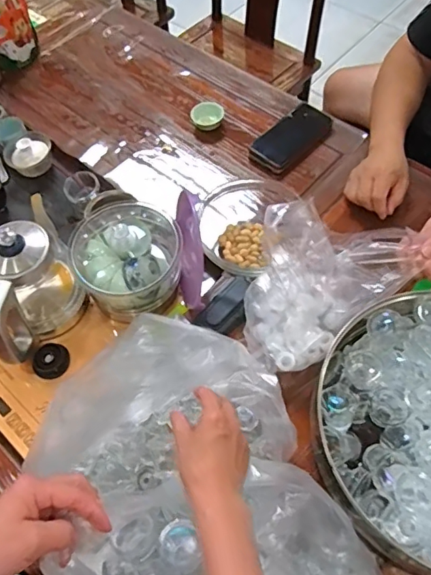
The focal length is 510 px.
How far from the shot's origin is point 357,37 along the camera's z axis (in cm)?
203.0

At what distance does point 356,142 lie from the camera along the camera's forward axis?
0.893 m

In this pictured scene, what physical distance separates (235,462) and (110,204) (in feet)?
1.570

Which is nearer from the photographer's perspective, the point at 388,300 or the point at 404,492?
the point at 404,492

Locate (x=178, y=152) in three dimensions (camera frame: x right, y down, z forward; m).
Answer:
(-0.067, -0.247, 0.909)

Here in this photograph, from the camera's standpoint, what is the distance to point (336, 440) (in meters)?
0.627

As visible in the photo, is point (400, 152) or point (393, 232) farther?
point (400, 152)

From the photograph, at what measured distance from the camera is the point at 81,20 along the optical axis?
3.626 ft

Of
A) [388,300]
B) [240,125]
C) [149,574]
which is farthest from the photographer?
[240,125]

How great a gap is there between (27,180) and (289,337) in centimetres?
56.6

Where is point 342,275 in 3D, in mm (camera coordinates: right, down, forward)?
(175, -17, 702)

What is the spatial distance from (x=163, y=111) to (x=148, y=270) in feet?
1.278

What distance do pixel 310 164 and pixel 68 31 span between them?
653 millimetres

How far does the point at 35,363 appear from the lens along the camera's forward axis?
2.399ft

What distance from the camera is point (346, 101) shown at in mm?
1286

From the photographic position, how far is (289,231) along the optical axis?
0.680 metres

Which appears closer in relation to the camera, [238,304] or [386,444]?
[386,444]

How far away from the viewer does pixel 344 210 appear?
32.63 inches

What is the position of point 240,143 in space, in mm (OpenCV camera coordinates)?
(46, -262, 907)

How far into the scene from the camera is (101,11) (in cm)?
113.2

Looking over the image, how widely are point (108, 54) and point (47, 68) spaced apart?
0.134 metres

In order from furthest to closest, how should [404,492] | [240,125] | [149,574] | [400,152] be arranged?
[240,125] → [400,152] → [404,492] → [149,574]

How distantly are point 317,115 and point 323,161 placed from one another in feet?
0.323
